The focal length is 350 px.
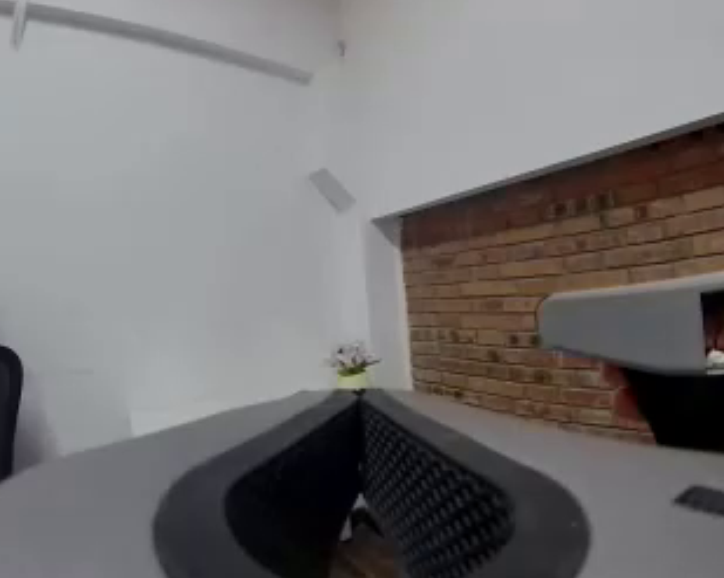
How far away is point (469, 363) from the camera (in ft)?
4.51

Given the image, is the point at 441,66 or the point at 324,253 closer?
the point at 441,66

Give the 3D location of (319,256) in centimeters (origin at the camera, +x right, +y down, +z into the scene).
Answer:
(-19.2, -14.6, 160.2)

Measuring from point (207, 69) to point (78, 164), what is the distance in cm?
69.8

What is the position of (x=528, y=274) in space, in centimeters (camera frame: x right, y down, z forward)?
(57.3, -3.3, 116.6)

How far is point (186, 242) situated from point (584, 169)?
1420 mm

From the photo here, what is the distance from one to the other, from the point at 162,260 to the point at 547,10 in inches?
63.03

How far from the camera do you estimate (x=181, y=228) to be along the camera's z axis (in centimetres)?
123.2

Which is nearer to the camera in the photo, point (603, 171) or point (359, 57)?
point (603, 171)

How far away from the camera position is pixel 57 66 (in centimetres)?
90.2

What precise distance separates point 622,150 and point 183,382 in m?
1.63

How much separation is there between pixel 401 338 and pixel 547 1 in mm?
1463

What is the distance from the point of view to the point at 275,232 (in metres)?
1.47

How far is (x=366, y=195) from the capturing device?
1.57m

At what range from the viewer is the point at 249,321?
1.38 metres

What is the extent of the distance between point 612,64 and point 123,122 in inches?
66.16

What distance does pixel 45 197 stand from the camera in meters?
0.93

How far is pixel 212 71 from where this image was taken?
1292mm

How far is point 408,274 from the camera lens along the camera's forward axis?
162.5 centimetres

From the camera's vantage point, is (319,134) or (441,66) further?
(319,134)

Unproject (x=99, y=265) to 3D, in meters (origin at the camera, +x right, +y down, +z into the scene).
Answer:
(-0.896, -0.042, 1.055)
